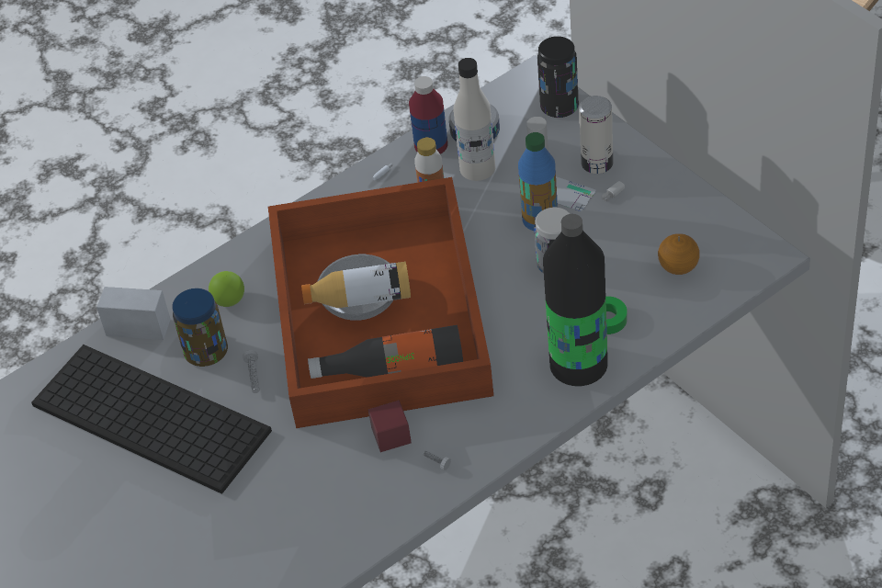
What's the z-distance of the can located at <595, 134> from the camera?
(A) 1.53 m
(B) 0.37 m
(C) 0.75 m
(D) 3.09 m
Answer: D
In this picture, how far from the camera is the plug located at <613, 191>?
(A) 1.51 m
(B) 3.12 m
(C) 0.73 m
(D) 0.35 m
Answer: B
Guess how far the bottle located at <537, 179> is from the lens.
(A) 6.14 m
(B) 3.00 m
Answer: B
Which object has the greater depth, the spot at <213, 559> or the spot at <289, 188>?
(A) the spot at <289, 188>
(B) the spot at <213, 559>
Answer: A
